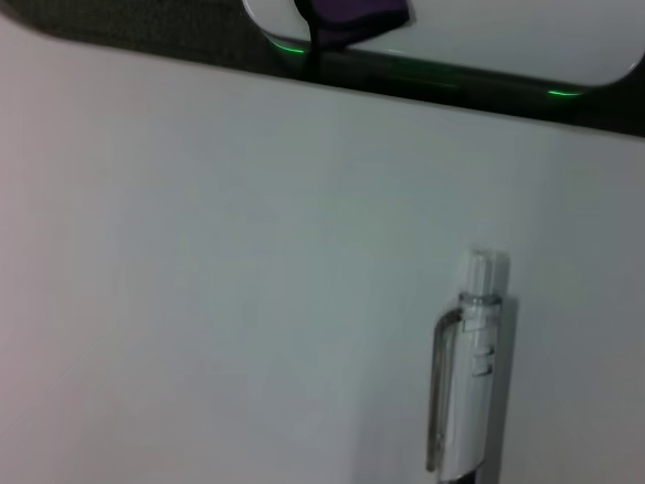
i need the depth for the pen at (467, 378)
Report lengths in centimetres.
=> 17.6 centimetres
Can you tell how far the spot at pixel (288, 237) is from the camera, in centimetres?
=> 18.5 centimetres
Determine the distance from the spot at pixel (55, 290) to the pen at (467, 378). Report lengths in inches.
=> 4.6 inches
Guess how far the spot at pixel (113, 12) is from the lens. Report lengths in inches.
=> 40.5 inches
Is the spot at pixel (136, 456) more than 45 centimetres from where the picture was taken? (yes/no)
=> no
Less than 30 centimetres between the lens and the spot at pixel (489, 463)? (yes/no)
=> yes
